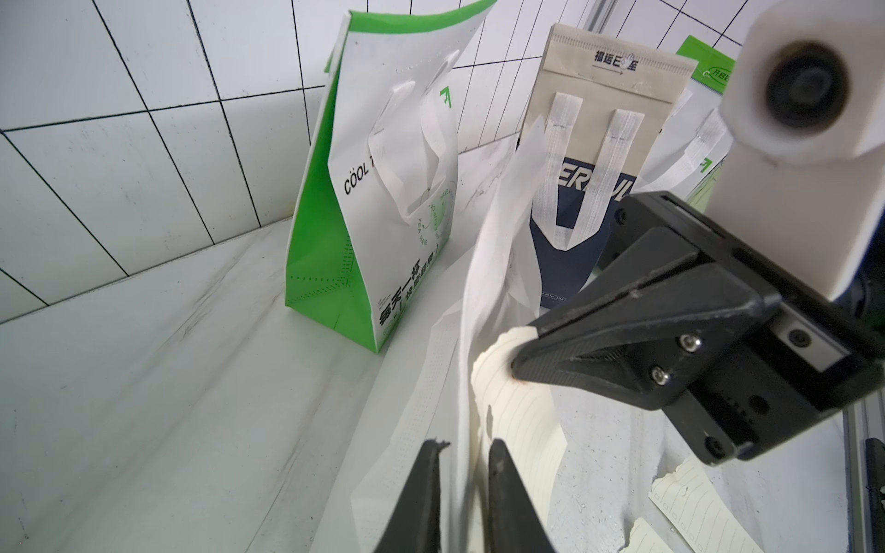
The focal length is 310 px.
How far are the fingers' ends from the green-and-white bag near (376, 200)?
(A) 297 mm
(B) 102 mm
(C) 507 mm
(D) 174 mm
D

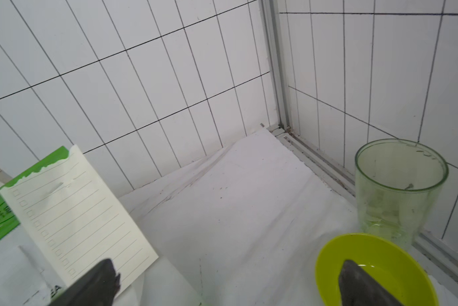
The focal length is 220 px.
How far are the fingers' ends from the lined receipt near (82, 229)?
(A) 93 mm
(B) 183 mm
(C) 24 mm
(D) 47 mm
B

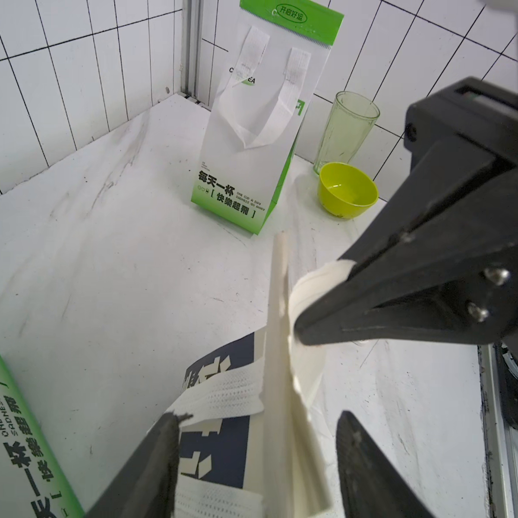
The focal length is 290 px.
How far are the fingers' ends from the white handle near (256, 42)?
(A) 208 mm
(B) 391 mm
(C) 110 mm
B

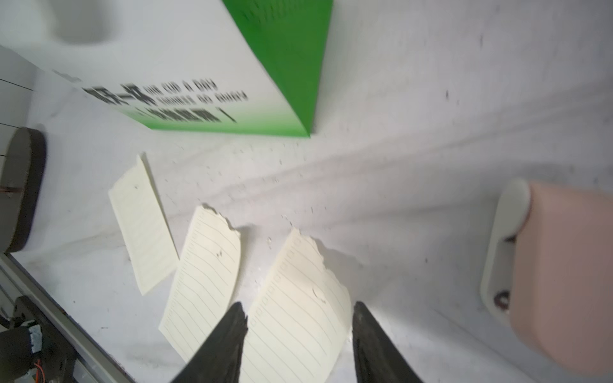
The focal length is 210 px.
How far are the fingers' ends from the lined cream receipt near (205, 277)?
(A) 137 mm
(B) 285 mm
A

